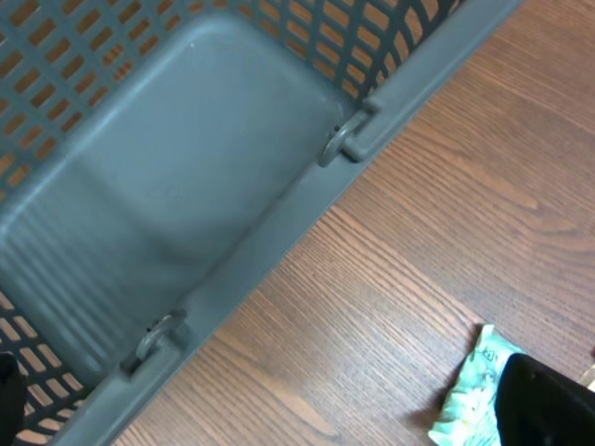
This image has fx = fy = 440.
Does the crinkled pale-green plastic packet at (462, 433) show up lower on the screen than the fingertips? Yes
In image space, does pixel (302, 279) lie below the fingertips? No
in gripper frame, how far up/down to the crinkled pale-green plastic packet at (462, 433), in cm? Down: 22.7 cm
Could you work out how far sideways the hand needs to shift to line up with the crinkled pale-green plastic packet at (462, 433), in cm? Right: 17.8 cm
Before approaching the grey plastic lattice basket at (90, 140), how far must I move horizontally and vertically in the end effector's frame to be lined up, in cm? Left: 15.5 cm, down: 4.5 cm
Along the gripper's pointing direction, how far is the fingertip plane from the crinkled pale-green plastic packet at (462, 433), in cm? 16.7 cm
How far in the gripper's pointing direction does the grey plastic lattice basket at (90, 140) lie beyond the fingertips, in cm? 37.1 cm
